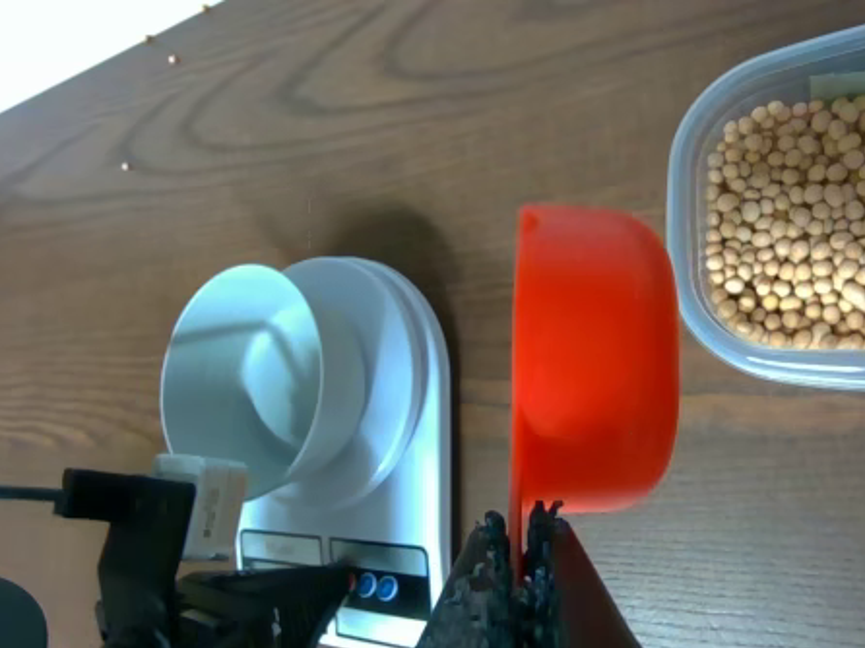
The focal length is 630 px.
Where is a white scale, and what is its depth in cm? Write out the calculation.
Location: (359, 513)
Endpoints: (327, 643), (393, 270)
Apparent span = √((393 - 327)² + (643 - 270)²) = 379 px
Real span ≈ 21.4 cm
Distance = focal length × real span / apparent span = 630 × 21.4 / 379 = 35.6 cm
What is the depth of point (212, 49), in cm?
49.6
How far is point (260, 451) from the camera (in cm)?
35.3
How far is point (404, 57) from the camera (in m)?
0.398
